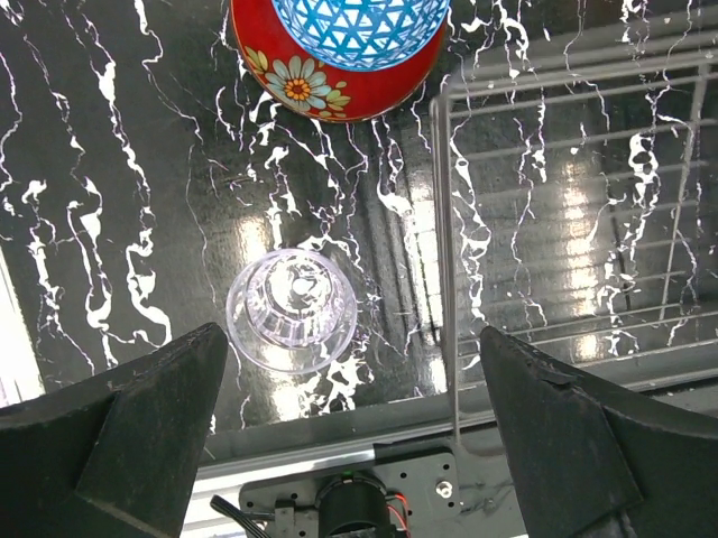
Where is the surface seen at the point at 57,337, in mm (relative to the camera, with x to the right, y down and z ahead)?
(-251, 54, 359)

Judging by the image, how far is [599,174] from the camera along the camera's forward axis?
1.223ft

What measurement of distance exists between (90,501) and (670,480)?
3.51 inches

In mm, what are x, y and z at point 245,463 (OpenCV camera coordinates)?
(-106, 175, 400)

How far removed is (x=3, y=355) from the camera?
358mm

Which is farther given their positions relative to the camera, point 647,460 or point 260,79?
point 260,79

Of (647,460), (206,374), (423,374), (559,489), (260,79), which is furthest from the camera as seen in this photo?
(423,374)

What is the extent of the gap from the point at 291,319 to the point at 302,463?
13.8 centimetres

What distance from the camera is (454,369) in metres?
0.394

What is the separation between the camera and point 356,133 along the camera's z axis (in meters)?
0.350

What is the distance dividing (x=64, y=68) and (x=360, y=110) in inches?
8.82

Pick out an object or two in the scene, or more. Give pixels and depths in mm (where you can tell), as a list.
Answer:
- blue-patterned red bowl (338,45): 263 mm
- dish rack (583,191): 374 mm
- small glass tumbler (292,312)

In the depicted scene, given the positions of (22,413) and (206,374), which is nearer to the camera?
(22,413)

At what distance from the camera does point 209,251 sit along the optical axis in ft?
1.171

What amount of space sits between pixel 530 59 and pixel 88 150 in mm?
357

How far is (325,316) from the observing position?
37.0 cm

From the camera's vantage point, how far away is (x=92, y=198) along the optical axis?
0.342 meters

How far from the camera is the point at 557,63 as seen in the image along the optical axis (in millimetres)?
353
